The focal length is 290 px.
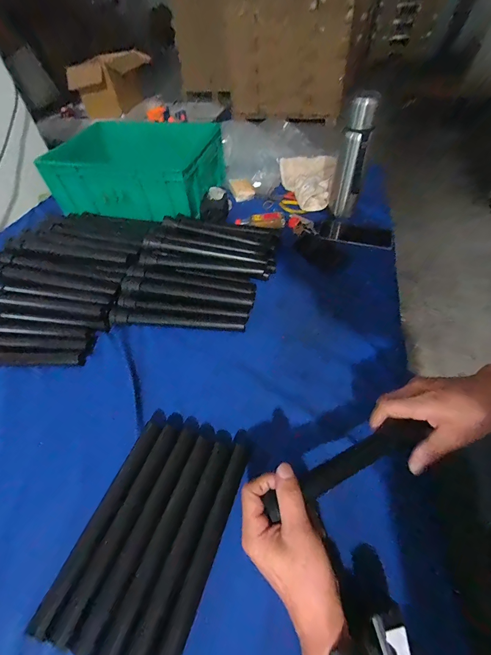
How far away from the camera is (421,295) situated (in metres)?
1.497

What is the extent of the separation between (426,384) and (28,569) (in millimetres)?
496

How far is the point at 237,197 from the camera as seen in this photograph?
2.662 feet

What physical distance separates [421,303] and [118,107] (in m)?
1.764

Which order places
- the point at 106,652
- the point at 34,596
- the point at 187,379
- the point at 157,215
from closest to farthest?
the point at 106,652 → the point at 34,596 → the point at 187,379 → the point at 157,215

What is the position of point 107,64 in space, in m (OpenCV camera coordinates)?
(-0.592, -1.127, 1.249)

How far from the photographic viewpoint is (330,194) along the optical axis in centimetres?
76.4

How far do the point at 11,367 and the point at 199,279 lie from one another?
35.9 cm

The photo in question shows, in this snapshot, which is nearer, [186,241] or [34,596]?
[34,596]

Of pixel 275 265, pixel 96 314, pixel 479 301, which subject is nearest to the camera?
pixel 96 314

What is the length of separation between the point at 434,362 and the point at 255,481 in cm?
126.9

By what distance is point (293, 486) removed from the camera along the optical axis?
0.290 meters

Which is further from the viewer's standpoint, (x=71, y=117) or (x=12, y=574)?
(x=71, y=117)

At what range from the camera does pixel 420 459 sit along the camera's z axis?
0.325 meters

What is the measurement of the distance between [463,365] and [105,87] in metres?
2.027

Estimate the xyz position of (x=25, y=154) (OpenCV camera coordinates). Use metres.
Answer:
(-0.737, -0.579, 0.975)

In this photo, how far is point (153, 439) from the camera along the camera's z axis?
0.396 metres

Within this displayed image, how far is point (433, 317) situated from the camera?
1428mm

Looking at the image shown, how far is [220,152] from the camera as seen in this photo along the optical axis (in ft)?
2.810

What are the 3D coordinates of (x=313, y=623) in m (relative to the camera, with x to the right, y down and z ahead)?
(0.056, 0.243, 0.240)

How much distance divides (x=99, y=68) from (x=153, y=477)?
5.527ft

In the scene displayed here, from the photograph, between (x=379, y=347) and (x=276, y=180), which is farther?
(x=276, y=180)

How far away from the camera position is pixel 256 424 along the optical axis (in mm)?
424
